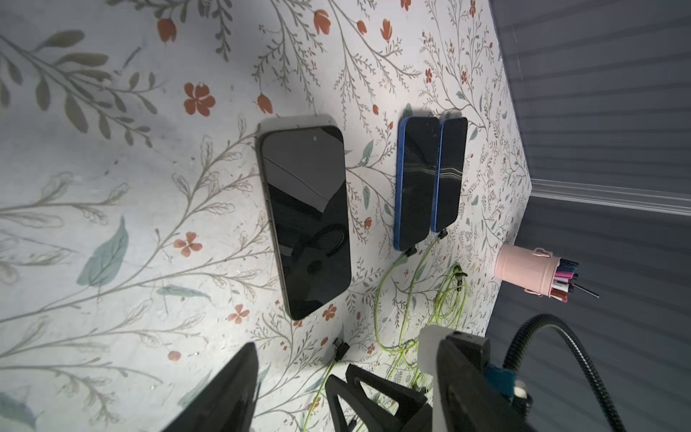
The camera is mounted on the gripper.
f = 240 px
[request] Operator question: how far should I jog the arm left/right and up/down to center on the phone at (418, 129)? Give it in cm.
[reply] 8.3 centimeters right and 4.6 centimeters up
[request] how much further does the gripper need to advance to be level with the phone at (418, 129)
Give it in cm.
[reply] around 22.0 centimeters
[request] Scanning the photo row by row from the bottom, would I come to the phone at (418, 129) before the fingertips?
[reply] no
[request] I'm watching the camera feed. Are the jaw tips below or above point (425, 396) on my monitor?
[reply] above
